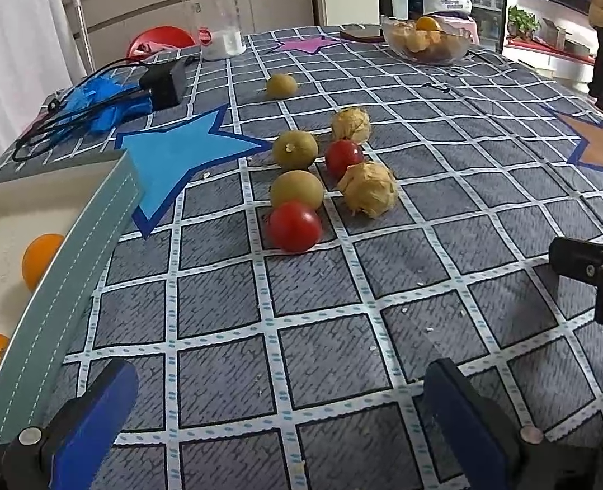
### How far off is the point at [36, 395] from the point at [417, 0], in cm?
191.7 centimeters

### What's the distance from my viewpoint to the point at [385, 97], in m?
0.293 meters

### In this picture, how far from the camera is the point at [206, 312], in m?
0.142 meters

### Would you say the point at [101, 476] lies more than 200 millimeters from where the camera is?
nope

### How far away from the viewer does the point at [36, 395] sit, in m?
0.102 meters

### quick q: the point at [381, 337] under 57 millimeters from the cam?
nope

